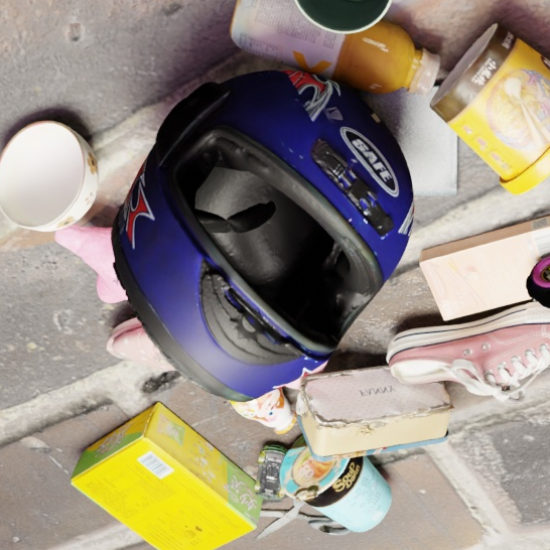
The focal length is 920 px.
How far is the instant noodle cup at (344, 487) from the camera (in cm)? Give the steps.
Edge pixels: (286, 452), (387, 513)
True span ≈ 15.1 cm
Span in the image = sqrt((387 - 286)^2 + (513 - 452)^2) = 118 px
Depth = focal length * true span / span in the image = 920 * 15.1 / 118 = 117.7 cm
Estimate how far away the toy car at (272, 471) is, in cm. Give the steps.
Edge pixels: (272, 441), (269, 500)
True span ≈ 7.8 cm
Span in the image = sqrt((272 - 269)^2 + (500 - 441)^2) = 59 px
Depth = focal length * true span / span in the image = 920 * 7.8 / 59 = 121.6 cm
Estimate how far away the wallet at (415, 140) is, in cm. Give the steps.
Edge pixels: (398, 90), (452, 195)
True span ≈ 11.7 cm
Span in the image = sqrt((452 - 398)^2 + (195 - 90)^2) = 118 px
Depth = focal length * true span / span in the image = 920 * 11.7 / 118 = 91.2 cm
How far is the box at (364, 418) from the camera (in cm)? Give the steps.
Edge pixels: (297, 421), (452, 404)
True span ≈ 17.8 cm
Span in the image = sqrt((452 - 297)^2 + (421 - 404)^2) = 156 px
Depth = focal length * true span / span in the image = 920 * 17.8 / 156 = 105.0 cm
